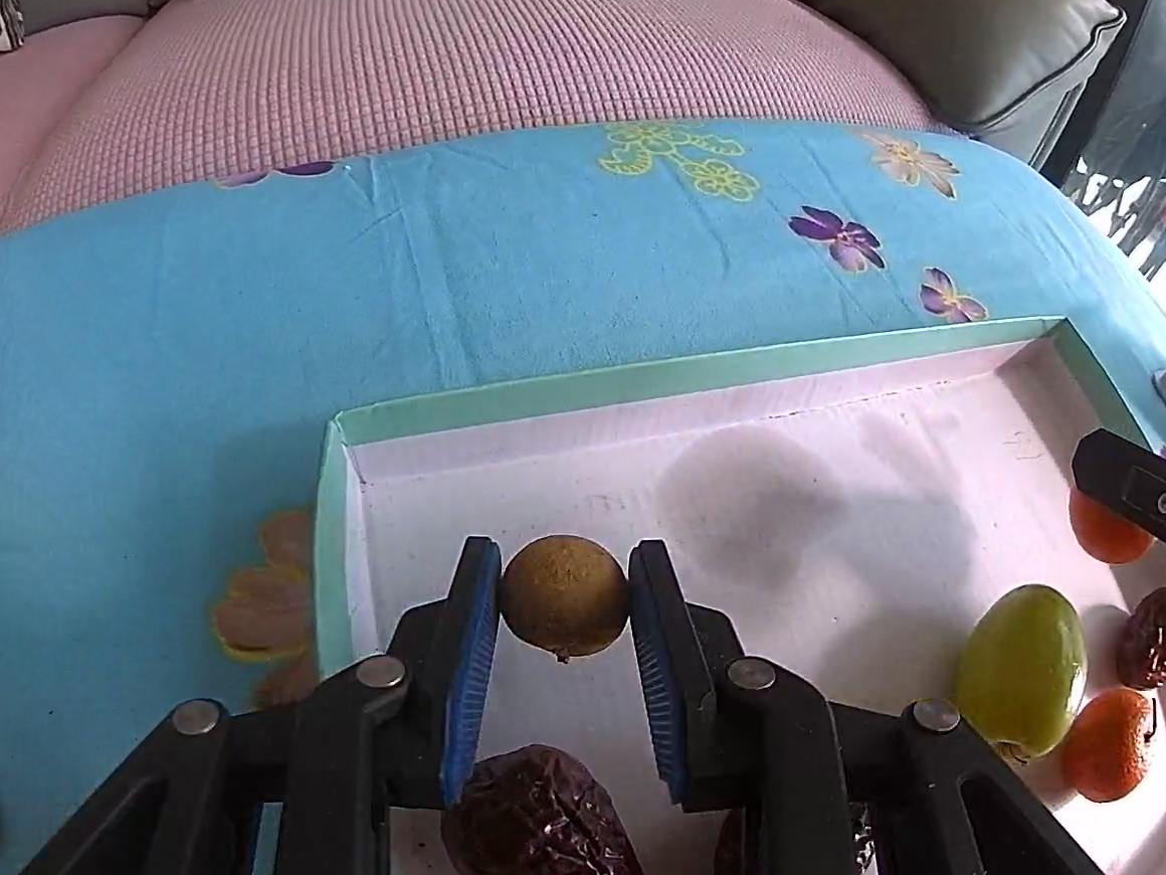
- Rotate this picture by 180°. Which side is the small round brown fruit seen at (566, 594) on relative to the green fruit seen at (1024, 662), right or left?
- Right
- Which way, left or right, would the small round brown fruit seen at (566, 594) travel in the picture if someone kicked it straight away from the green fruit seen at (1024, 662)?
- Left
